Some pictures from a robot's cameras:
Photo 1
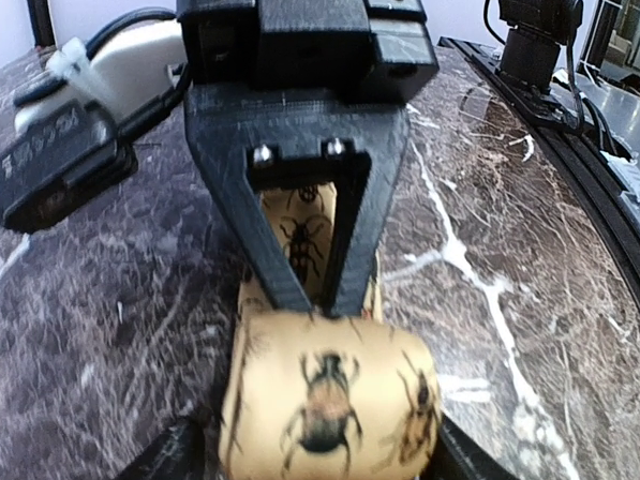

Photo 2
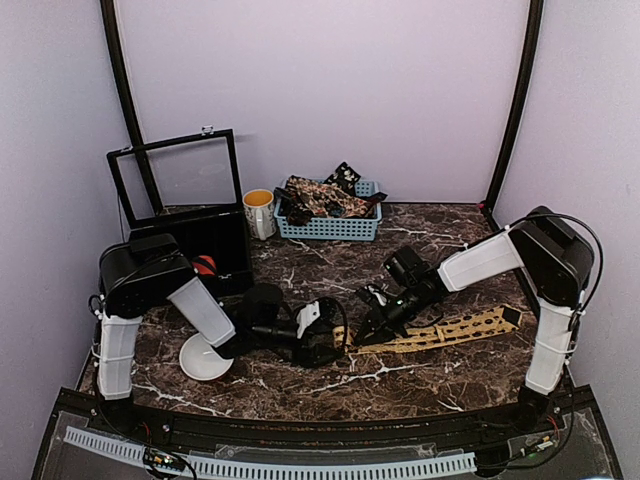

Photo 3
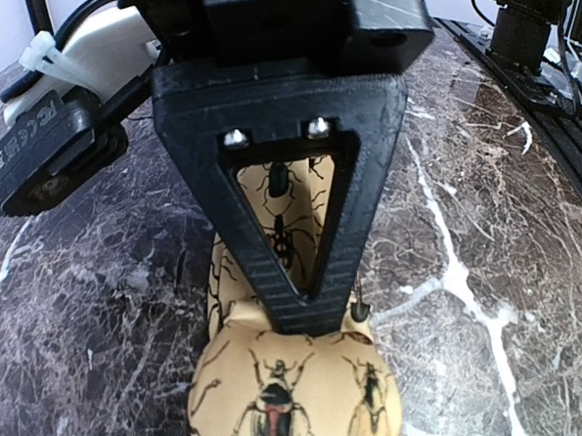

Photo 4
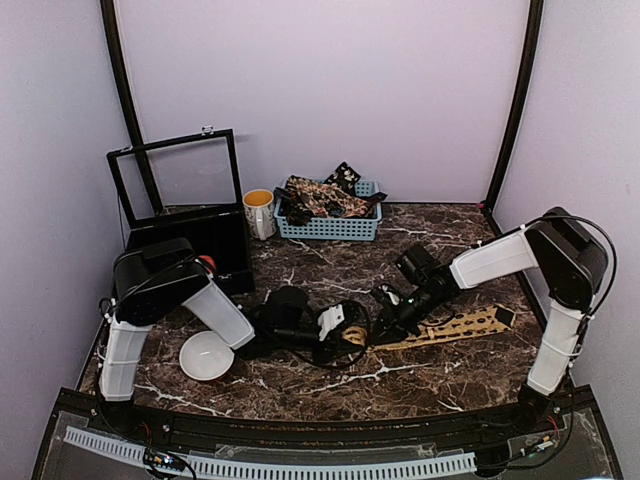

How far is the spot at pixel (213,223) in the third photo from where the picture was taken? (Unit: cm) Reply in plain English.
Approximately 8.7 cm.
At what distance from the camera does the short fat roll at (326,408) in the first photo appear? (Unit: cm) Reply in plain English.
6.6 cm or so.
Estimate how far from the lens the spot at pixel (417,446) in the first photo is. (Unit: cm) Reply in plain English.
It's about 6.8 cm away.
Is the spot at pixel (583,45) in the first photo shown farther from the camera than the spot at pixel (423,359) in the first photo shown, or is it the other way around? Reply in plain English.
The spot at pixel (583,45) in the first photo shown, I'd say.
